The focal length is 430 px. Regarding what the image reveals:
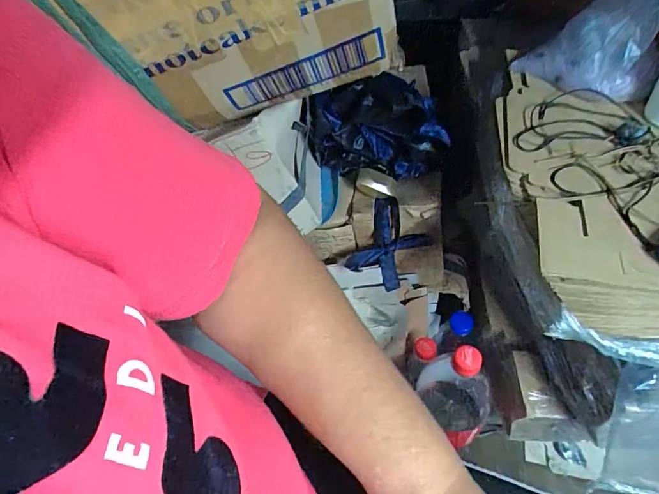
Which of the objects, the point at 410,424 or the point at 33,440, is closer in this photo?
the point at 33,440

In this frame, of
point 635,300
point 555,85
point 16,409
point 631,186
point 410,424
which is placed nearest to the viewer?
point 16,409

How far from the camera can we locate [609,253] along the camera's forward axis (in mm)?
350

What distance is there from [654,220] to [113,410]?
0.419m

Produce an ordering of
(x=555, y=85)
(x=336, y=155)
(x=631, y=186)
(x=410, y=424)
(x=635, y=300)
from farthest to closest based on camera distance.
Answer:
(x=336, y=155) > (x=555, y=85) > (x=631, y=186) > (x=635, y=300) > (x=410, y=424)

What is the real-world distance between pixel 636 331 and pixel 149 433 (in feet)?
1.216

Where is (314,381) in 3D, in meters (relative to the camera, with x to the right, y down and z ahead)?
(-0.008, 0.070, 0.228)

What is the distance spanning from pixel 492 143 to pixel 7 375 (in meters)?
0.468

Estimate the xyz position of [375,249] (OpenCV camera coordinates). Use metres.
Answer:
(0.058, 0.003, 0.544)

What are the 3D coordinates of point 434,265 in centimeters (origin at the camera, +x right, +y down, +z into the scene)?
(14.6, 2.5, 60.6)

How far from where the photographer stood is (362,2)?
367mm

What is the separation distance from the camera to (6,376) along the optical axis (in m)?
0.113

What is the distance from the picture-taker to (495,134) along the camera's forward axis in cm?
47.8

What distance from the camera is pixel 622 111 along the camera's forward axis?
0.457 metres

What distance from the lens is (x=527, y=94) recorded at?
1.565 feet

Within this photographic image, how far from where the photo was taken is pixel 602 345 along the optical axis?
1.126 ft

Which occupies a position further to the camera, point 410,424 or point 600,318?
point 600,318

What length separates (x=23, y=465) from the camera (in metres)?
0.111

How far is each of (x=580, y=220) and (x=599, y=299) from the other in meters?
0.071

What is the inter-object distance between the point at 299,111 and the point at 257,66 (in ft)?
0.274

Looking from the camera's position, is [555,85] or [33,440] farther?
[555,85]

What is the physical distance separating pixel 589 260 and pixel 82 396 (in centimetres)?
36.0

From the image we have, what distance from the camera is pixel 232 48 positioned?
376mm
